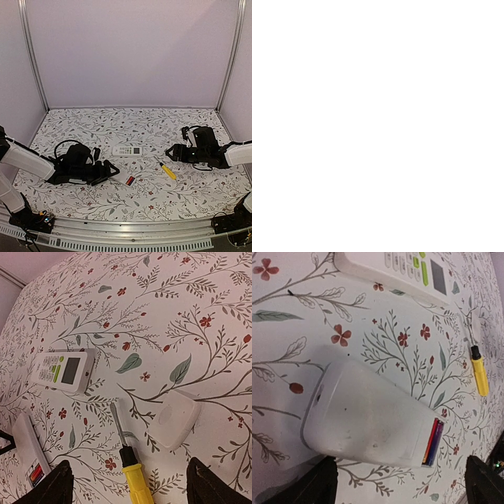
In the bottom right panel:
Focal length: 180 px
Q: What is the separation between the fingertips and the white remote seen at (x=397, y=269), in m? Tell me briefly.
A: Straight-line range from the fingertips to the white remote seen at (x=397, y=269): 0.134 m.
